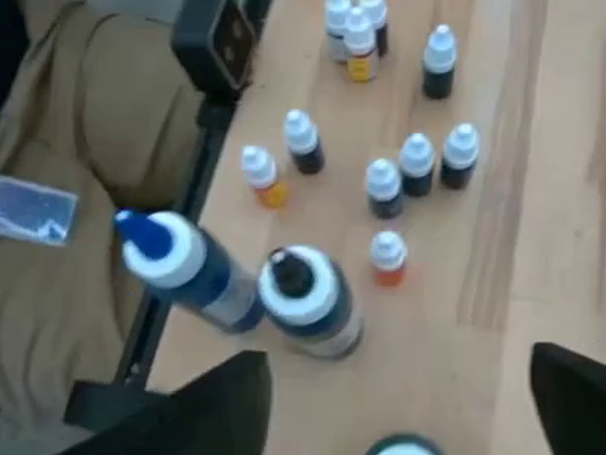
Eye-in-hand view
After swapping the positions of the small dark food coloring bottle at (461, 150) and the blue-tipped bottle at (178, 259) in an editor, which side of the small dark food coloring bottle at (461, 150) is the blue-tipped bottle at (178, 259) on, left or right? Right.
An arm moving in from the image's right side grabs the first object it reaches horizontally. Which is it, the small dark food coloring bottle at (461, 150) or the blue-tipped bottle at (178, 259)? The small dark food coloring bottle.
